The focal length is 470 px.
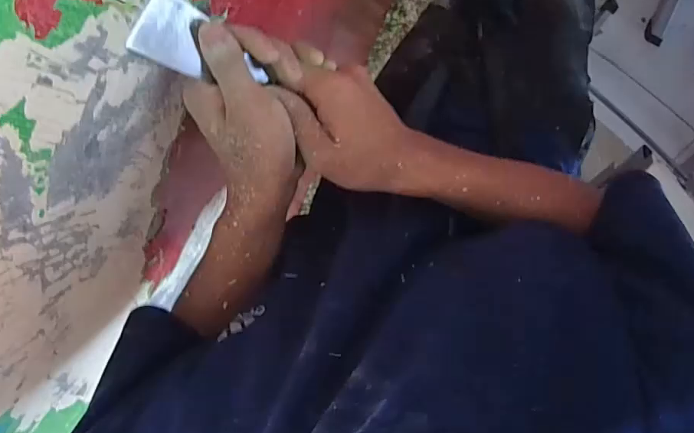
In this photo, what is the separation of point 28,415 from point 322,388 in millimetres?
305

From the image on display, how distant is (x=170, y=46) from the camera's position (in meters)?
0.25

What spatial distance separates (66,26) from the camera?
0.559ft

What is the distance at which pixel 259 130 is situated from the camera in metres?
0.27

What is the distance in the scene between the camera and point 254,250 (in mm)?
343

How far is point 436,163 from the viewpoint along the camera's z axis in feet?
1.07

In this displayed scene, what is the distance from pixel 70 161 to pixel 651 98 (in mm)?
1460

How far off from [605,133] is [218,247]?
3.245ft

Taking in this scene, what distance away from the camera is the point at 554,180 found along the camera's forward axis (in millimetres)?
349

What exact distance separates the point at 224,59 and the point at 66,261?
178mm

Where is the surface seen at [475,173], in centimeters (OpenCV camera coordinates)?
(9.4, -3.0, 33.4)

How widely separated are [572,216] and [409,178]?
0.14 m

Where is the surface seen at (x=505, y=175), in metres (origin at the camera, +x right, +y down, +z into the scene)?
(0.120, -0.029, 0.341)

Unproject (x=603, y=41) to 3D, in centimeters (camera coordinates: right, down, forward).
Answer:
(75.1, -47.3, 113.7)

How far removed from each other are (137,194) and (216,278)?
9.3 centimetres

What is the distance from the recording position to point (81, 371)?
1.362ft

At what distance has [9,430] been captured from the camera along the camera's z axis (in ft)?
0.99

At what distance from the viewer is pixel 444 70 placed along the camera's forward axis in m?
0.51
